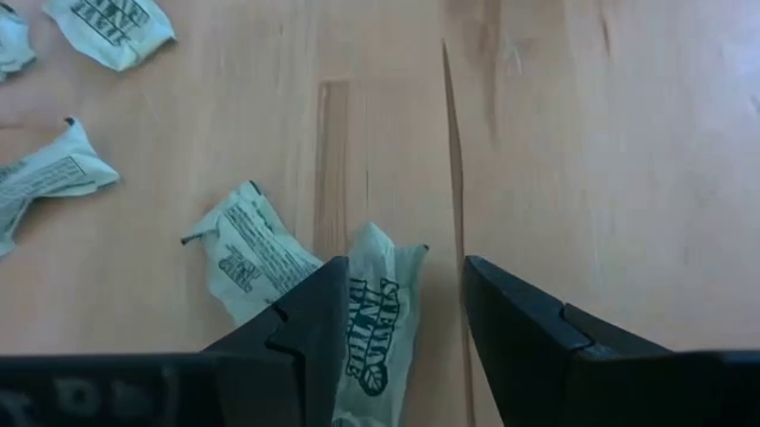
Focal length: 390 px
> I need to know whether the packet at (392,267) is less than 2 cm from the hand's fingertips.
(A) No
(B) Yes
(B)
